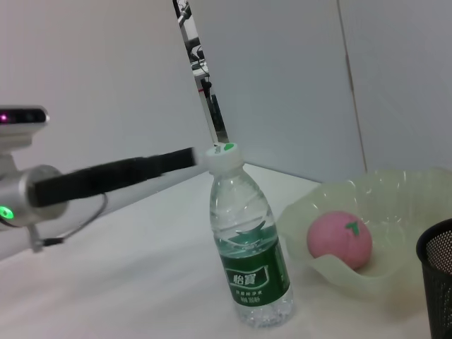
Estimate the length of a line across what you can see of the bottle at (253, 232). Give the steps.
True size ≈ 5.9 cm
Opposite edges: (215, 243), (275, 227)
Apparent size = √((275 - 215)² + (243 - 227)²) = 62 px
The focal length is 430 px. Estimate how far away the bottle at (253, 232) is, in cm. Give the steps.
Depth = focal length × true size / apparent size = 430 × 5.9 / 62 = 40.9 cm
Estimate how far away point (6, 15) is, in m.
0.72
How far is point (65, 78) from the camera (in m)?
0.78
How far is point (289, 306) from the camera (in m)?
0.42
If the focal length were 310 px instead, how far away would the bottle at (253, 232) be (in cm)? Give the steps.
Depth = focal length × true size / apparent size = 310 × 5.9 / 62 = 29.5 cm
